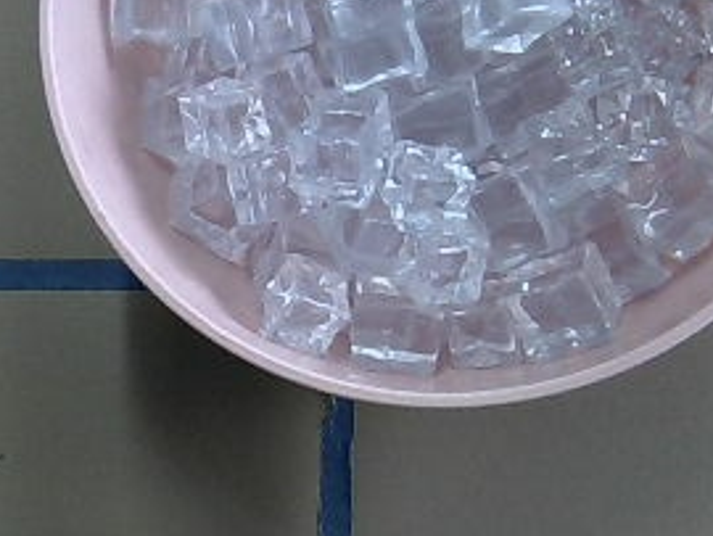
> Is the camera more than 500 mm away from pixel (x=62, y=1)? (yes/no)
No
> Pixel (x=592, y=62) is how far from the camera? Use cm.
34 cm
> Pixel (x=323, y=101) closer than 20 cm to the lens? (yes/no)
No
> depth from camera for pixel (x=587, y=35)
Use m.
0.34 m
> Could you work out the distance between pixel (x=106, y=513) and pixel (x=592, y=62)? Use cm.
20 cm
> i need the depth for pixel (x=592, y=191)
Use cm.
34 cm
